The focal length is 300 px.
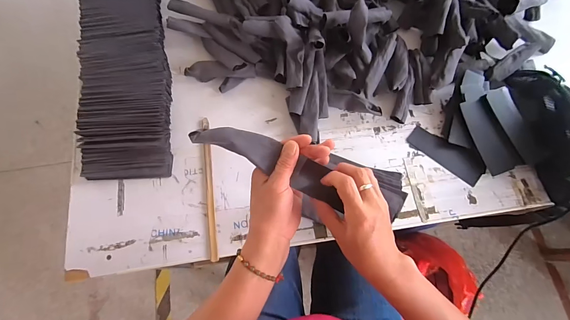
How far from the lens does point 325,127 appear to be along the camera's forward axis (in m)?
0.609

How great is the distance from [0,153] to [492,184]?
1.988m

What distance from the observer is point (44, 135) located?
1487 millimetres

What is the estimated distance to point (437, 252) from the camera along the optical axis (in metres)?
1.034

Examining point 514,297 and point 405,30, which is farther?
point 514,297

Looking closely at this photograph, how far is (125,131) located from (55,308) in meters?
1.059

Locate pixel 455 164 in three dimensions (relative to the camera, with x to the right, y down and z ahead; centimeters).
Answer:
(33.1, 0.8, 59.2)

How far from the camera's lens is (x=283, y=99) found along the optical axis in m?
0.621

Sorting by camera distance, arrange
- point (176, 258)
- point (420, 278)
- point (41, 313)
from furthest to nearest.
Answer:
point (41, 313), point (176, 258), point (420, 278)

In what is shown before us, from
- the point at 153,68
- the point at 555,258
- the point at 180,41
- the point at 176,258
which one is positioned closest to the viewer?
the point at 176,258

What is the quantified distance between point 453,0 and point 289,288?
26.33 inches

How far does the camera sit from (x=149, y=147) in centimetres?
55.8

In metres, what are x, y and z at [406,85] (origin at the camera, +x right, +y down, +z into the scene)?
(0.243, -0.148, 0.607)

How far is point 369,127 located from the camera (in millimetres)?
611

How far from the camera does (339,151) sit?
591 mm

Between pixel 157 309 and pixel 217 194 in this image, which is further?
pixel 157 309

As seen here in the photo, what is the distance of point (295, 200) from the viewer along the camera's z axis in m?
0.391

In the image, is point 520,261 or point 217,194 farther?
point 520,261

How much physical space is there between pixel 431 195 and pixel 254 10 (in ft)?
1.673

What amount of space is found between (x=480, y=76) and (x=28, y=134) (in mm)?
1867

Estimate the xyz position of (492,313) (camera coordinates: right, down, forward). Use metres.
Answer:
(0.860, 0.635, 1.260)

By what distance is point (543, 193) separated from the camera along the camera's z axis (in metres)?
0.567

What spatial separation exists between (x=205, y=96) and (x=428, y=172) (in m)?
0.466
